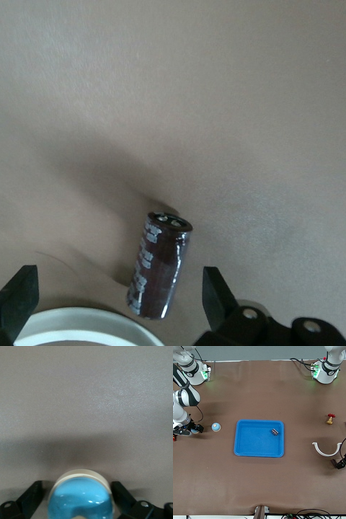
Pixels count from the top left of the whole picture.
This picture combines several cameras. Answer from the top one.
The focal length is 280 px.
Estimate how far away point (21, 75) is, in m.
0.17
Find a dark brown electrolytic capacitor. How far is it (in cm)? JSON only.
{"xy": [159, 266], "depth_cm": 16.7}
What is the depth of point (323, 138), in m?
0.18
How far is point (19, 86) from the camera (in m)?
0.17
